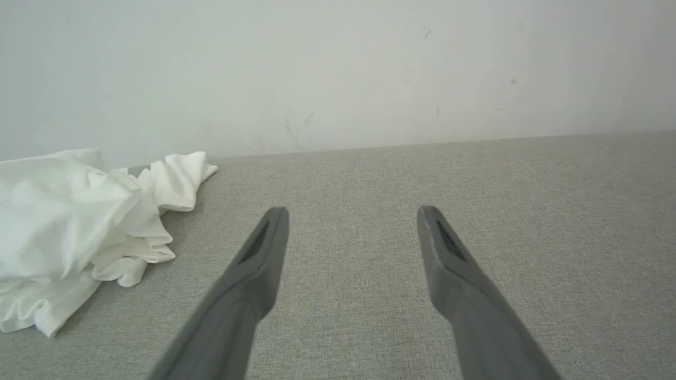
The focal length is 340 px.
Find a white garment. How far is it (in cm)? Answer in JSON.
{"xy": [48, 226], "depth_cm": 23.1}
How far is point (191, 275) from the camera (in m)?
0.281
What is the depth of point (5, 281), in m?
0.221
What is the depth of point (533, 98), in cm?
58.7
